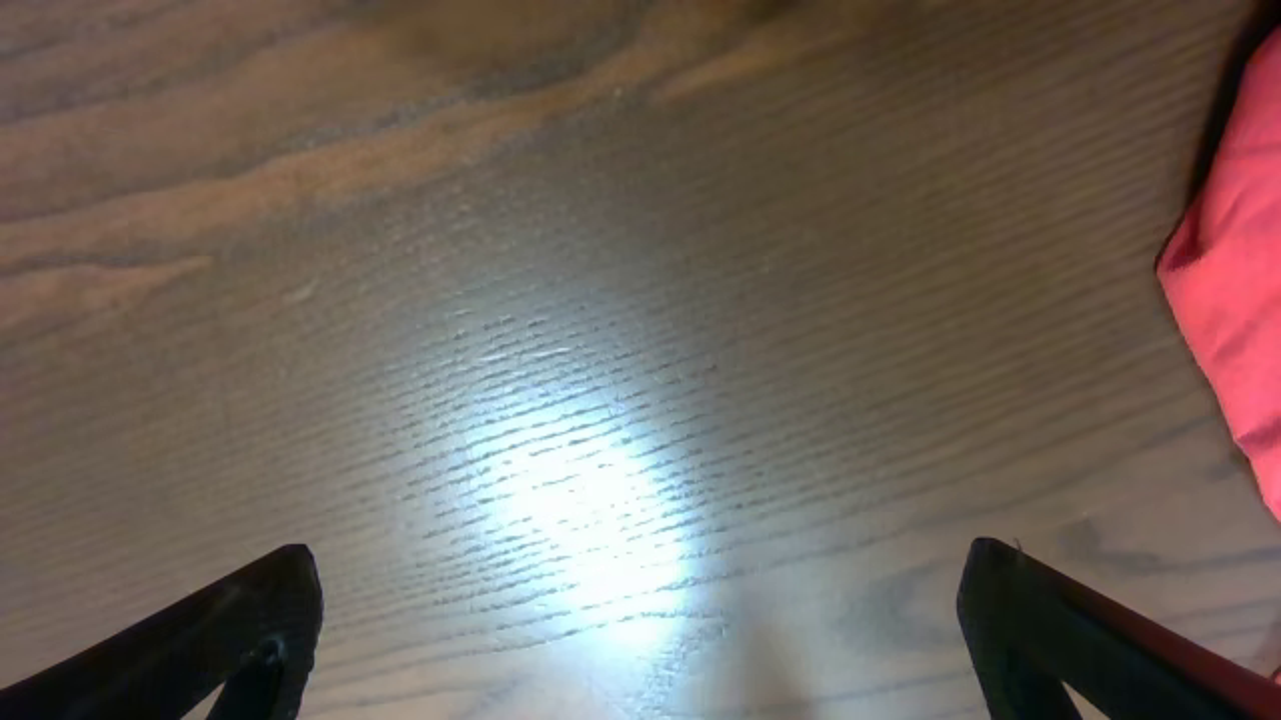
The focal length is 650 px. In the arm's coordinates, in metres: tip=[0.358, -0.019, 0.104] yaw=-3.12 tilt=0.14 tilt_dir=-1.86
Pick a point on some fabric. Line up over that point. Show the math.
Fabric: pixel (1221, 259)
Where the gripper would land: (620, 359)
Error right in the picture ≈ 0.181 m
Error up in the picture ≈ 0.033 m
Picture right, in the arm's axes = (cos(yaw), sin(yaw)) = (cos(-3.12), sin(-3.12)) = (-1.000, -0.022)
Picture up, in the arm's axes = (-sin(yaw), cos(yaw)) = (0.022, -1.000)
Move = error right × picture right + error up × picture up = 0.181 × (-1.000, -0.022) + 0.033 × (0.022, -1.000) = (-0.180, -0.037) m
Goal = tip + move = (0.358, -0.019) + (-0.180, -0.037) = (0.178, -0.056) m
Distance to move = √((-0.180)² + (-0.037)²) = 0.184 m
Lined up before moving (within 0.02 m)? 0.184 ≥ 0.02, so no
